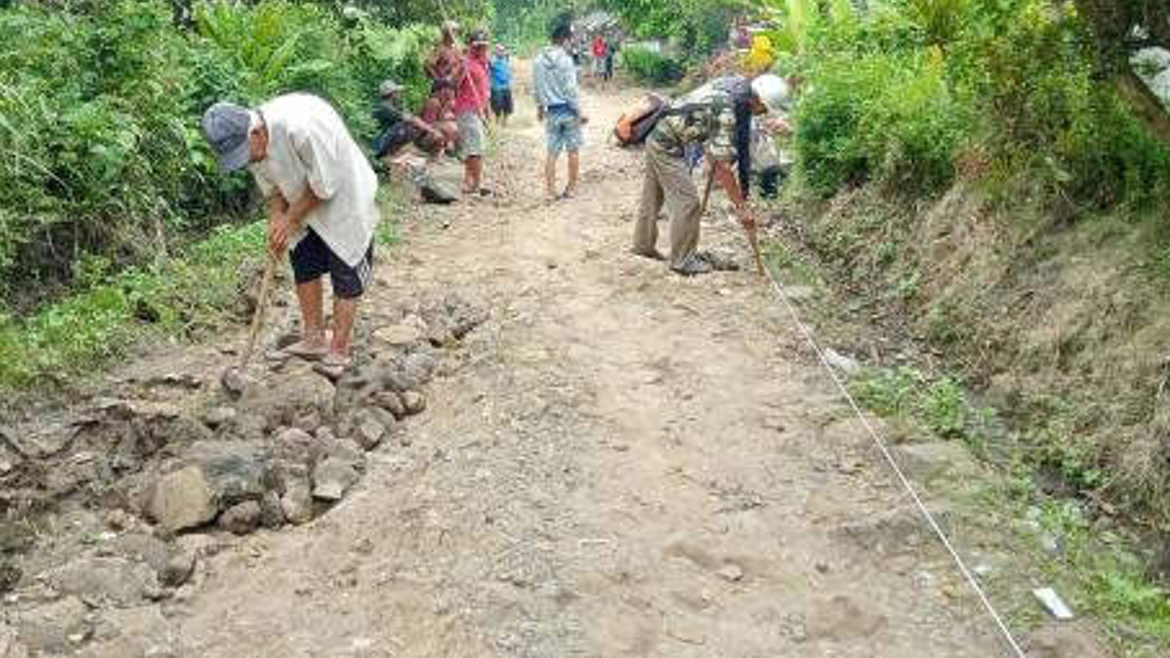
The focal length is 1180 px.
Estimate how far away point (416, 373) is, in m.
5.95
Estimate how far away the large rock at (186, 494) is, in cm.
448.8
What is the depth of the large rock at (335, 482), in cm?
477.0
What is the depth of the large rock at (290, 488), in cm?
464.1
